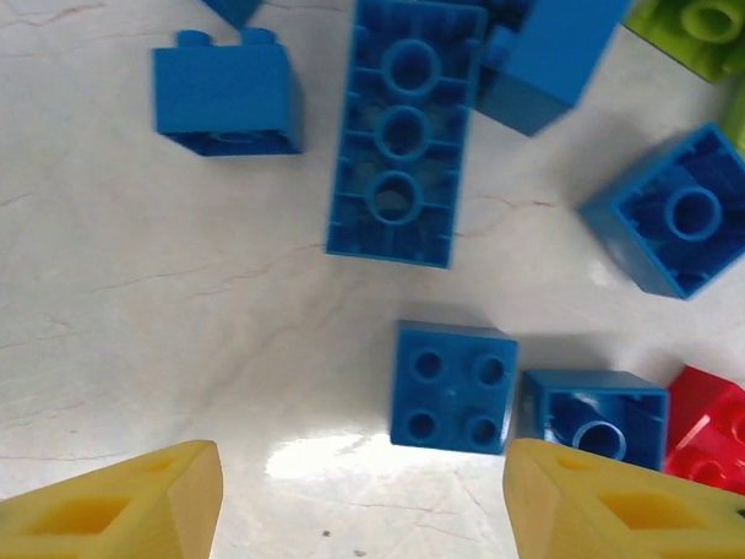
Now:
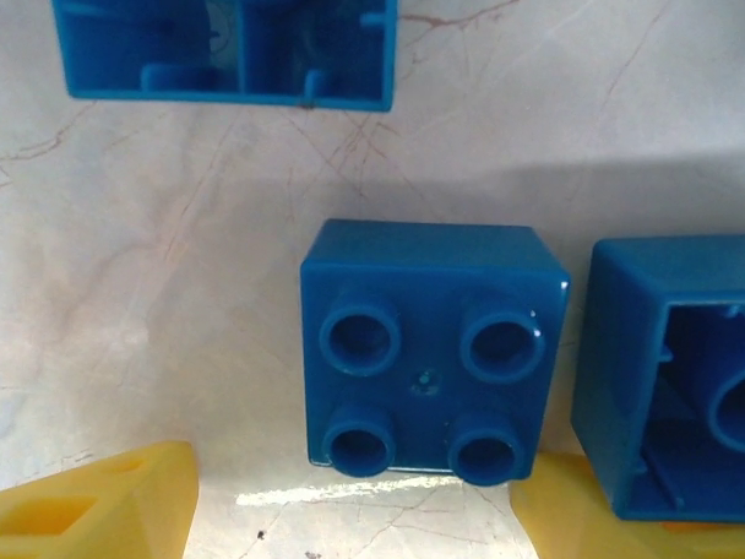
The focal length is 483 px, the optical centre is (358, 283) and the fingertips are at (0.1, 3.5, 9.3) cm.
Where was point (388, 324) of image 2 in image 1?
[442, 358]
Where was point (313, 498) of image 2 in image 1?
[366, 501]
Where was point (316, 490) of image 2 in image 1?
[370, 495]
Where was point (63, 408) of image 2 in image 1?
[216, 430]
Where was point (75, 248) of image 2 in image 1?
[256, 326]
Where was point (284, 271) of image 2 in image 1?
[372, 345]
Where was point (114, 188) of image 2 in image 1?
[288, 295]
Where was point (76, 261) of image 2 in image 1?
[254, 333]
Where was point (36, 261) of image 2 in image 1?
[230, 332]
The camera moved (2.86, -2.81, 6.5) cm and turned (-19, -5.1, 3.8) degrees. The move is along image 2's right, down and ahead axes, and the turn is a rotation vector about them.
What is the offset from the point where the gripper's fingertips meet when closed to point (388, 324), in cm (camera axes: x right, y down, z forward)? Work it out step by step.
Match in image 1: (442, 358)
Lens distortion: small
Corrected for the turn = (442, 358) rotated by (19, 5.1, -3.8) degrees = (488, 189)
Shift in y = 189 - 324 = -135 px
Pixels from centre = 189 - 283 = -94 px
Depth = (focal length × move down - pixels from centre × move ahead) / shift = (483 × (-2.81) - (-94) × 6.5) / (-135) = (-1357.23 - (-611)) / (-135) = -746.23 / (-135) = 5.5 cm
Right of the camera = (x - centre x) × depth / focal length = (388 - 358) × 5.5 / 483 = 0.3 cm
Down from the camera = (y - centre y) × depth / focal length = (324 - 283) × 5.5 / 483 = 0.5 cm
Offset = (right, down, depth) - fingertips = (0.3, 0.5, 5.5) - (0.1, 3.5, 9.3) = (0.2, -3.0, -3.8) cm
Between the fingers? no
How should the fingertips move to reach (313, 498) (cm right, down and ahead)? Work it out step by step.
Match in image 1: (366, 501)
Lens distortion: small
Corrected for the turn = (366, 501) rotated by (19, 5.1, -3.8) degrees = (415, 326)
Shift in y = 326 - 498 = -172 px
Pixels from centre = 326 - 283 = 43 px
Depth = (focal length × move down - pixels from centre × move ahead) / shift = (483 × (-2.81) - 43 × 6.5) / (-172) = (-1357.23 - 279.5) / (-172) = -1636.73 / (-172) = 9.5 cm
Right of the camera = (x - centre x) × depth / focal length = (313 - 358) × 9.5 / 483 = -0.9 cm
Down from the camera = (y - centre y) × depth / focal length = (498 - 283) × 9.5 / 483 = 4.2 cm
Offset = (right, down, depth) - fingertips = (-0.9, 4.2, 9.5) - (0.1, 3.5, 9.3) = (-1.0, 0.7, 0.2) cm
Between the fingers? yes
